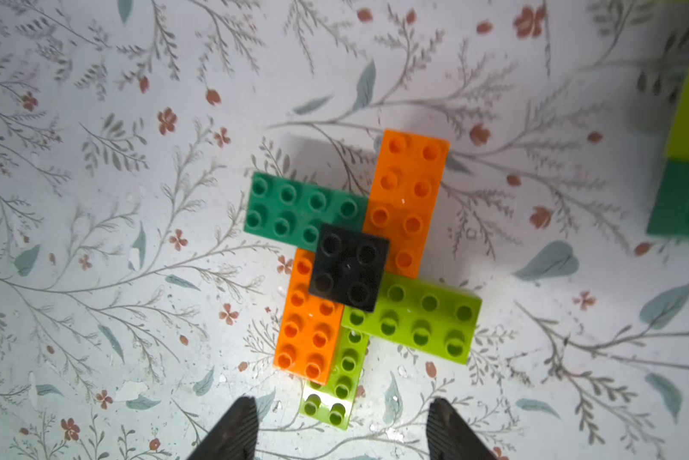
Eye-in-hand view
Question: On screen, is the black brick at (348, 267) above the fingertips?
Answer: Yes.

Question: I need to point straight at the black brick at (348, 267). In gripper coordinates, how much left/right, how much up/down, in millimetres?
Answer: Right 2 millimetres, then up 25 millimetres.

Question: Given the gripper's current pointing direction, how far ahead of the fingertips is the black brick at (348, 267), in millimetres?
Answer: Roughly 49 millimetres.

